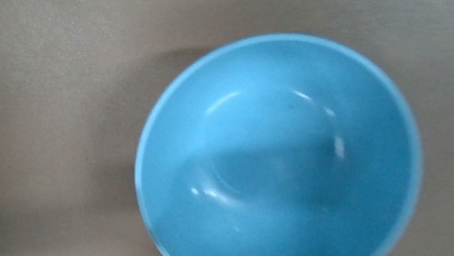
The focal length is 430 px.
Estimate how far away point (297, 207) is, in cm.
23.9
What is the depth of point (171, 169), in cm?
22.6
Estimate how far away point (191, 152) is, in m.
0.231
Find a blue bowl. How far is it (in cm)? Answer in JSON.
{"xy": [277, 159], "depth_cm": 23.6}
